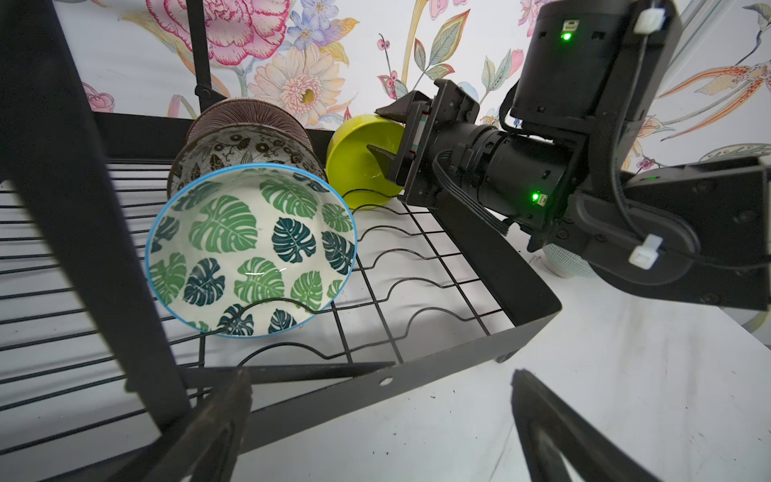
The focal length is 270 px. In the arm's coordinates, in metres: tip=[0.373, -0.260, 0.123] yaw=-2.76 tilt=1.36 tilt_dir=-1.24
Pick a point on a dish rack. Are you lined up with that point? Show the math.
Dish rack: at (65, 374)
Where the gripper would land if it went straight down: (332, 476)
Offset right in the picture: about -0.167 m
Offset up in the picture: about 0.037 m
Picture right, in the arm's axes = (cos(yaw), sin(yaw)) = (cos(-2.76), sin(-2.76)) = (-0.928, -0.372)
Picture up, in the arm's axes = (-sin(yaw), cos(yaw)) = (0.372, -0.928)
Move = offset right * picture right + offset up * picture up = -0.167 * (-0.928, -0.372) + 0.037 * (0.372, -0.928) = (0.169, 0.028) m
New position = tip + move = (0.373, -0.260) + (0.169, 0.028) = (0.542, -0.232) m
Distance to move = sqrt(0.169^2 + 0.028^2) = 0.171 m
Lined up (within 0.02 m)? 0.171 >= 0.02, so no
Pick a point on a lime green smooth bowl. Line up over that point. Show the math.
Lime green smooth bowl: at (351, 164)
Where the gripper would land if it went straight down: (332, 476)
Offset right in the picture: about -0.020 m (measured parallel to the ground, though from here the point appears right of the landing spot)
Offset up in the picture: about 0.278 m
Picture right, in the arm's axes = (cos(yaw), sin(yaw)) = (cos(-2.76), sin(-2.76)) = (-0.928, -0.372)
Picture up, in the arm's axes = (-sin(yaw), cos(yaw)) = (0.372, -0.928)
Move = offset right * picture right + offset up * picture up = -0.020 * (-0.928, -0.372) + 0.278 * (0.372, -0.928) = (0.122, -0.251) m
New position = tip + move = (0.373, -0.260) + (0.122, -0.251) = (0.495, -0.511) m
Distance to move = sqrt(0.122^2 + (-0.251)^2) = 0.279 m
Lined up already (within 0.02 m)? 0.279 >= 0.02, so no
